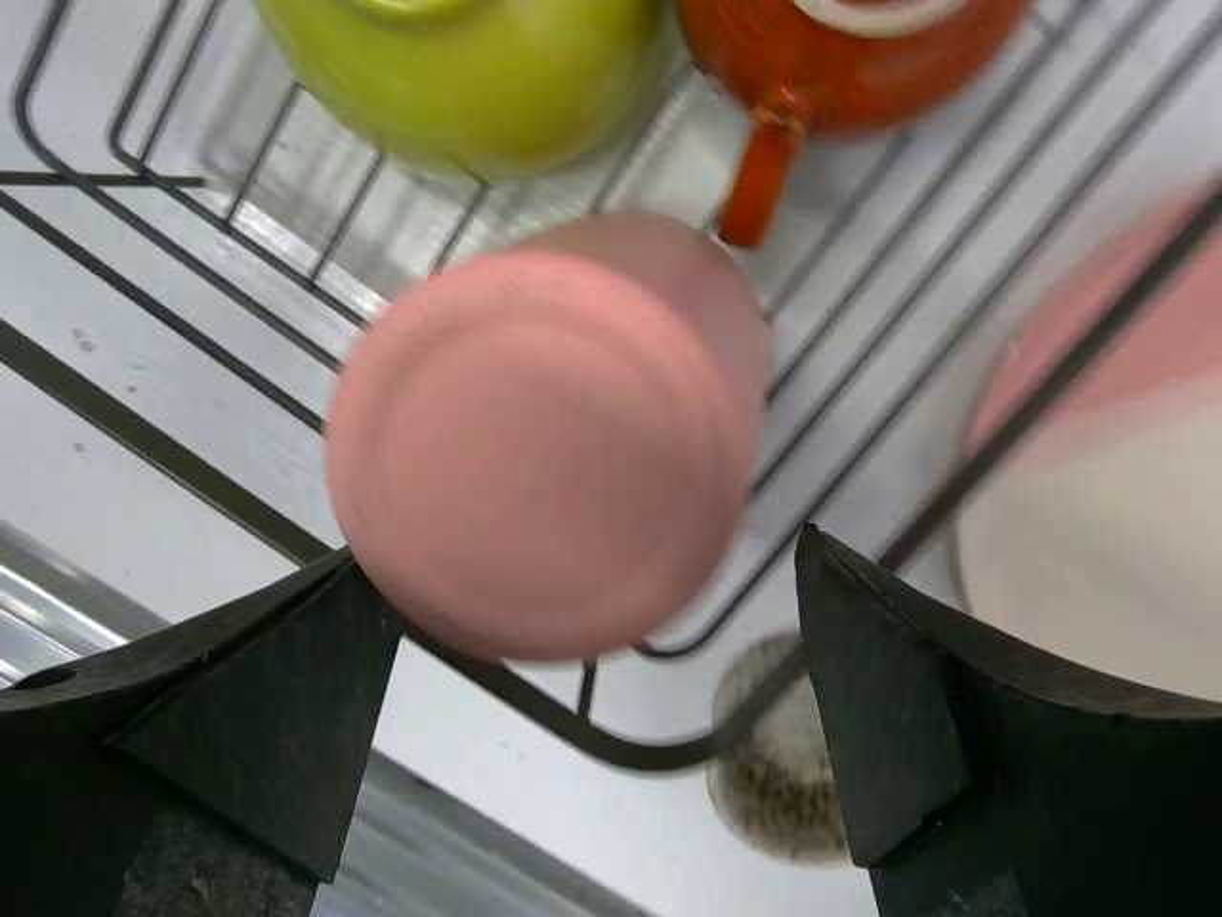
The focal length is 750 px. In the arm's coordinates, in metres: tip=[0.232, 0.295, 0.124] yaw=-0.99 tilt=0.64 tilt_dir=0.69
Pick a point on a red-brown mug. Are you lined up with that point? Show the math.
Red-brown mug: at (842, 67)
Spot straight below the gripper: (599, 547)
Gap right in the image ≈ 0.047 m
Gap up in the image ≈ 0.095 m
Image right, in the arm's axes = (cos(yaw), sin(yaw)) = (cos(-0.99), sin(-0.99)) = (0.549, -0.836)
Image up, in the arm's axes = (-sin(yaw), cos(yaw)) = (0.836, 0.549)
Move = gap right · image right + gap up · image up = 0.047 · (0.549, -0.836) + 0.095 · (0.836, 0.549) = (0.105, 0.013) m
New position = tip + move = (0.232, 0.295) + (0.105, 0.013) = (0.337, 0.308) m
Distance to move = √(0.105² + 0.013²) = 0.106 m
Lined up (within 0.02 m)? 0.106 ≥ 0.02, so no
